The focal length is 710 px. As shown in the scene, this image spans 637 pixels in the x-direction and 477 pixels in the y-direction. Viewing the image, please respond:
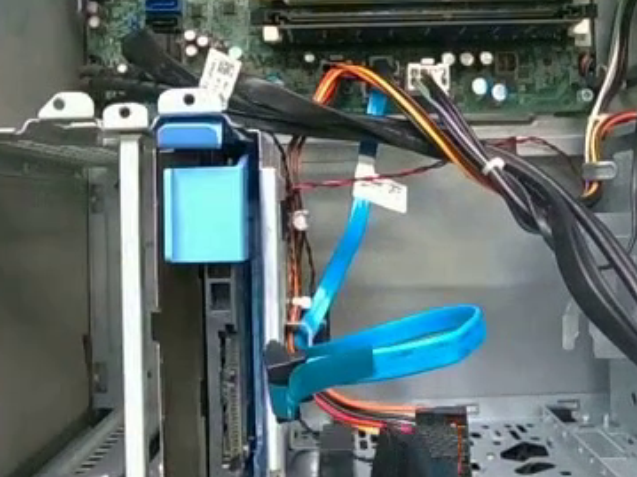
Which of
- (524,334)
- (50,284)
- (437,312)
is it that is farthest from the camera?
(524,334)

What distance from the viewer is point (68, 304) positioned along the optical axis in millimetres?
317

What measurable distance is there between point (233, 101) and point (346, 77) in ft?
0.189

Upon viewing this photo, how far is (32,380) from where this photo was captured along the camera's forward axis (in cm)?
27.3

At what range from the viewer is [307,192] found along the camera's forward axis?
35.1 centimetres

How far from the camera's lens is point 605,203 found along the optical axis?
0.305 m

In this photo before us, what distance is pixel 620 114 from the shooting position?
0.306 m

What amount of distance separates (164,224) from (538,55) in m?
0.214

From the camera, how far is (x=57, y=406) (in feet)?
0.973

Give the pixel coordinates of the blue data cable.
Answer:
(380,348)

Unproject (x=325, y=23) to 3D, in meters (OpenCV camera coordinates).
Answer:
(0.003, -0.100, 0.321)

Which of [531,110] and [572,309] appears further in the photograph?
[531,110]

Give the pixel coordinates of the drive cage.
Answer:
(45, 305)

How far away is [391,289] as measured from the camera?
354 millimetres

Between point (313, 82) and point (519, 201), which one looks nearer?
point (519, 201)

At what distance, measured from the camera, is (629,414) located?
321mm

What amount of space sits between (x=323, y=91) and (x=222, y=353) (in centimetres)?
13.4

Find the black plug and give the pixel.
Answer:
(442,435)

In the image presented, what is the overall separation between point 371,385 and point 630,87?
0.195m

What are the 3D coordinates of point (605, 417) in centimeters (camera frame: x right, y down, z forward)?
(13.8, 8.6, 33.9)

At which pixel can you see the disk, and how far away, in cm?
[206, 222], 19.4 cm
